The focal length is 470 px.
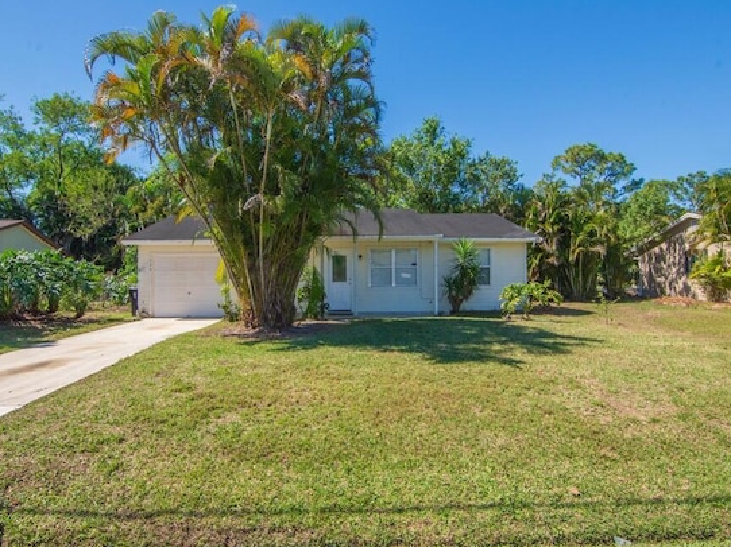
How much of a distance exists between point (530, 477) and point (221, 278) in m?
9.58

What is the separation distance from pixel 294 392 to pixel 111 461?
6.72 ft

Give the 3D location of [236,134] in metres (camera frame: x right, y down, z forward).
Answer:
(-2.68, -2.89, 9.50)

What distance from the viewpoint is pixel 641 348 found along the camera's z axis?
27.5 ft

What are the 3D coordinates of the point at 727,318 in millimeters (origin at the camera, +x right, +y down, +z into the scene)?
(9883, 1228, 13450)

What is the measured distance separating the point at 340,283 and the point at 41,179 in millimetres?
25962

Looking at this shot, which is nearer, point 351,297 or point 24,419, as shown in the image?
point 24,419

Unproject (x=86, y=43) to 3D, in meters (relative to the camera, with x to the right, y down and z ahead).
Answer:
(-5.02, -4.14, 8.08)

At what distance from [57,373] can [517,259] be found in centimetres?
1384

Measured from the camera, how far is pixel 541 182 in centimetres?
2527

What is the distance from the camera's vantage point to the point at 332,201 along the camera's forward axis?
377 inches

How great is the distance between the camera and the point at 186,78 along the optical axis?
8.72 m

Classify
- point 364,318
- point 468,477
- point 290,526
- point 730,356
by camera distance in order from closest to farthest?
point 290,526
point 468,477
point 730,356
point 364,318

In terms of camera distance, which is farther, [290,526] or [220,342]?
[220,342]

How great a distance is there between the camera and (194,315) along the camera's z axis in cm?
1485

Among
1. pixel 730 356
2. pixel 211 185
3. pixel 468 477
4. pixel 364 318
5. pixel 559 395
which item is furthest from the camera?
pixel 364 318

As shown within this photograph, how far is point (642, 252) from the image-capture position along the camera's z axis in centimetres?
2435

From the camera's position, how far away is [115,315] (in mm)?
14677

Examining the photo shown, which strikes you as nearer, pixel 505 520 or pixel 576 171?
pixel 505 520

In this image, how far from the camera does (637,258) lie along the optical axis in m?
24.7

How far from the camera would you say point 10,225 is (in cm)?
1969

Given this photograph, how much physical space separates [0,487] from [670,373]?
7415 millimetres

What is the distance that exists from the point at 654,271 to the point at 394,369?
21836mm
